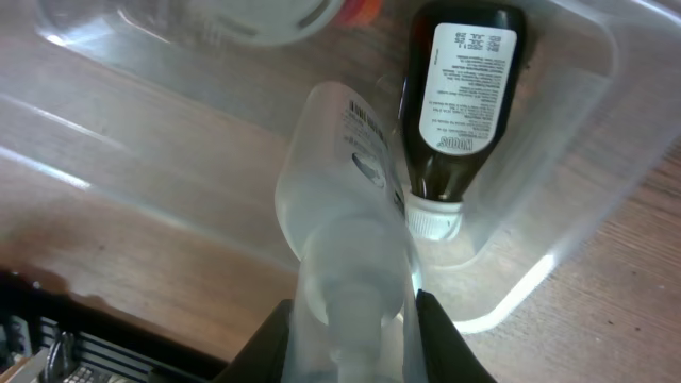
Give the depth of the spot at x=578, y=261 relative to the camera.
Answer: ~23.4 centimeters
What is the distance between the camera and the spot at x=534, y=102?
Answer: ~19.2 centimeters
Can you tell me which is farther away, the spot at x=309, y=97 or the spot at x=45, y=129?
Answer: the spot at x=45, y=129
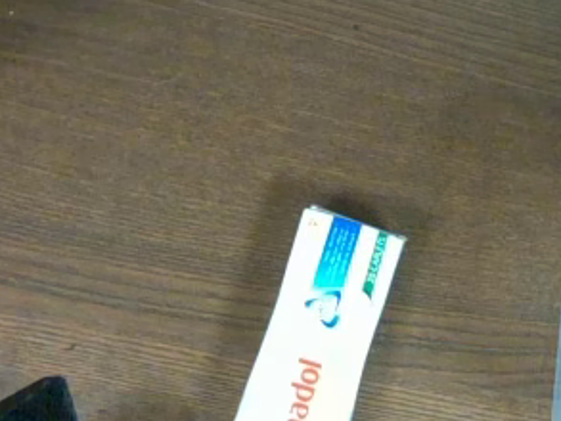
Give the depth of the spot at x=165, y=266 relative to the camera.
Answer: ~32.5 centimeters
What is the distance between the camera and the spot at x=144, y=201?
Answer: ~33.3 centimeters
